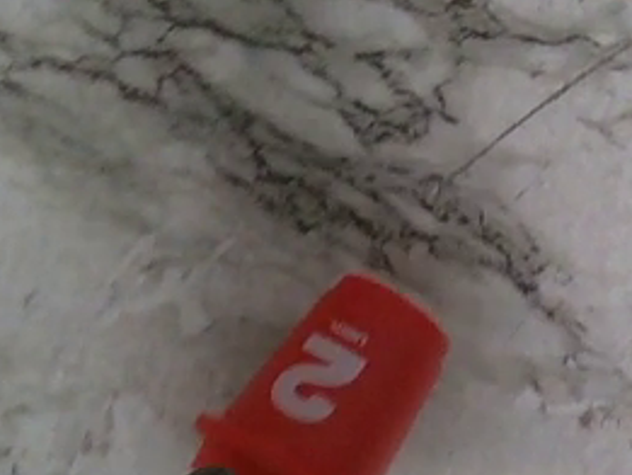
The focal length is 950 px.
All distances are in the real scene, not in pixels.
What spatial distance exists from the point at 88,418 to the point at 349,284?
5.7 centimetres

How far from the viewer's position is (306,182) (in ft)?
0.624

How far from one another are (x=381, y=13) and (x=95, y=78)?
5.6 cm

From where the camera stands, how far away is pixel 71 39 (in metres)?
0.193

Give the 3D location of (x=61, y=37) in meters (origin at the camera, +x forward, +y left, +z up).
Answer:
(0.193, 0.047, 0.037)

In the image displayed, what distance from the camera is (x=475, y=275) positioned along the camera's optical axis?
18.8cm

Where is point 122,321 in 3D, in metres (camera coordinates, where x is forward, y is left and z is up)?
(0.186, 0.036, -0.016)

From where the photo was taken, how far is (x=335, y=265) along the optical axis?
0.188 meters

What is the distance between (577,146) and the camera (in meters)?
0.192

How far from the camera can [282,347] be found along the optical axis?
168 millimetres

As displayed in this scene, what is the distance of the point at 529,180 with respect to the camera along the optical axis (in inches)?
7.51

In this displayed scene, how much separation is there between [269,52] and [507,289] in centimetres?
6.5

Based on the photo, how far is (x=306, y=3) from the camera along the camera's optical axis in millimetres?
195

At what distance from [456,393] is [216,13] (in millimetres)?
87

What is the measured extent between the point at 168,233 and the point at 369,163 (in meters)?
0.041

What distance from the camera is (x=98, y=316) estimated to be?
0.610ft

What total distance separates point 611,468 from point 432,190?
67 mm

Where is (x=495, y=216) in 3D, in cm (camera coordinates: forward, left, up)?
(19.0, -3.6, 0.4)
